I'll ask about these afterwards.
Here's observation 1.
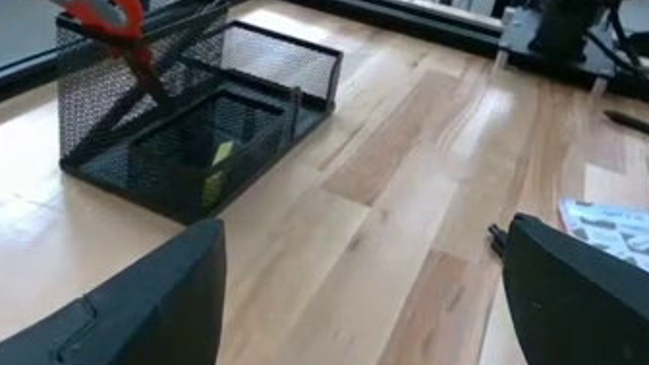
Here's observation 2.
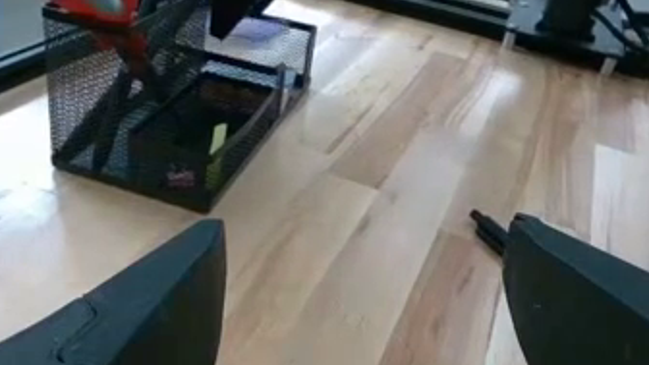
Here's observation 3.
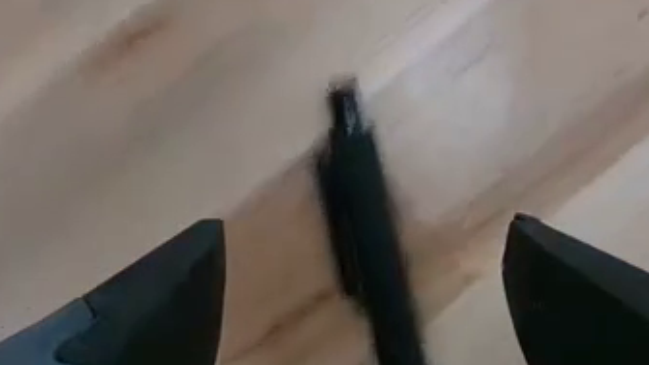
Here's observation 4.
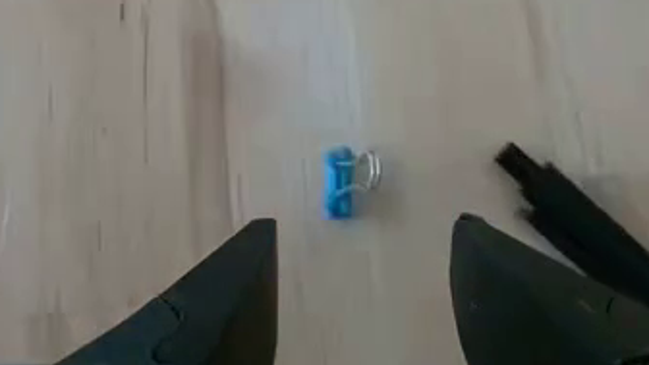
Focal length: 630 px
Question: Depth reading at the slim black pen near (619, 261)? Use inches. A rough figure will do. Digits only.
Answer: 6

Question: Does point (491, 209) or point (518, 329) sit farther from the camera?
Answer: point (491, 209)

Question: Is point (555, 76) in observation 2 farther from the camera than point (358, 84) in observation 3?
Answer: Yes

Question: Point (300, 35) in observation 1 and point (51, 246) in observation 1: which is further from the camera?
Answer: point (300, 35) in observation 1

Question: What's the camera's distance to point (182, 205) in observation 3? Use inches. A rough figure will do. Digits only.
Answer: 5

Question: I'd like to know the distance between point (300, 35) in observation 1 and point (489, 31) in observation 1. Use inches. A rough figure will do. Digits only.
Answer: 9

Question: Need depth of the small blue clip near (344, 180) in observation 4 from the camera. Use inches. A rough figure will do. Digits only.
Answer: 6

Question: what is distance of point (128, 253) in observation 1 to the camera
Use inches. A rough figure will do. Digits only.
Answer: 12

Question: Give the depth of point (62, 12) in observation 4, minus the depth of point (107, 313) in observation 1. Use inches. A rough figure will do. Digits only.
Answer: 3

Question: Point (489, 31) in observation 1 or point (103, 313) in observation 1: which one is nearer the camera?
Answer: point (103, 313) in observation 1

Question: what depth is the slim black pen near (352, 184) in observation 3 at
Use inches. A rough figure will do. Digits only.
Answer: 5

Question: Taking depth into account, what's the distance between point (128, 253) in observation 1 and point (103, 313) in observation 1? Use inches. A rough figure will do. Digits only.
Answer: 10

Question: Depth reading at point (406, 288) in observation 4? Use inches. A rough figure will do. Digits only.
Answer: 6

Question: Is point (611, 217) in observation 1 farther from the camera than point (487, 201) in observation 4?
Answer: Yes

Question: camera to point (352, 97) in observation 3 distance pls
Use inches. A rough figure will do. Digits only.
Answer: 5

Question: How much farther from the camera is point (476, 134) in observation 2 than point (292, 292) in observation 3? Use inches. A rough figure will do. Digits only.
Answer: 14

